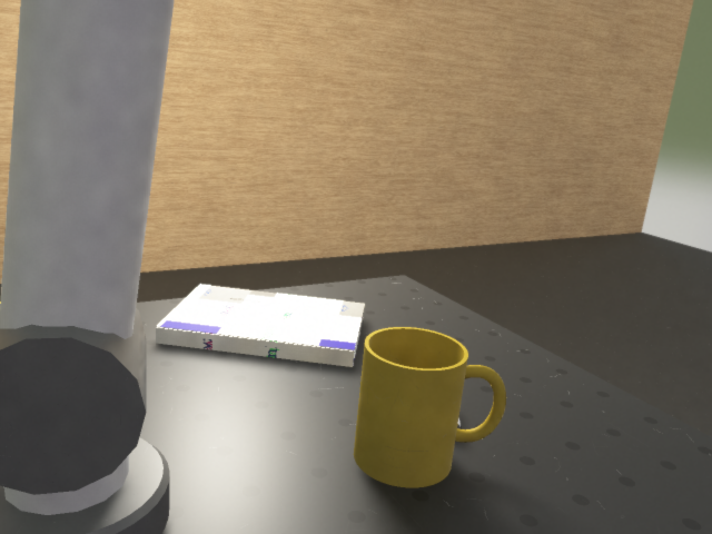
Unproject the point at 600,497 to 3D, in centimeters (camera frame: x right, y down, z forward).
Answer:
(18.6, 17.5, 48.6)

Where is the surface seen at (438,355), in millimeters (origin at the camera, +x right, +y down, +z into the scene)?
(67, 72, 519)

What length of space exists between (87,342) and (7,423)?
0.058 m

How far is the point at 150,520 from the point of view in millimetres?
384

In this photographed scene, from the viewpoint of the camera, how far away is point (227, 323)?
2.284 feet

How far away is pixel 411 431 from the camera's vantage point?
1.517 feet

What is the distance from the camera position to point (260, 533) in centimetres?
41.6

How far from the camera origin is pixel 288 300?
0.779 meters

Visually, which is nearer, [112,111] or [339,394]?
[112,111]

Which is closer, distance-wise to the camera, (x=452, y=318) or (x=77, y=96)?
(x=77, y=96)

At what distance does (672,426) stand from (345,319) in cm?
35.0

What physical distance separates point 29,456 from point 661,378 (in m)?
2.545

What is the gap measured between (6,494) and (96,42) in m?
0.262

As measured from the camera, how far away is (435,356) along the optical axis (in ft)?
1.709

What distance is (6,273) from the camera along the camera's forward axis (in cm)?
33.6

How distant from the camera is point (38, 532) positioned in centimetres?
35.1

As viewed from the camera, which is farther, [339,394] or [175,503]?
[339,394]
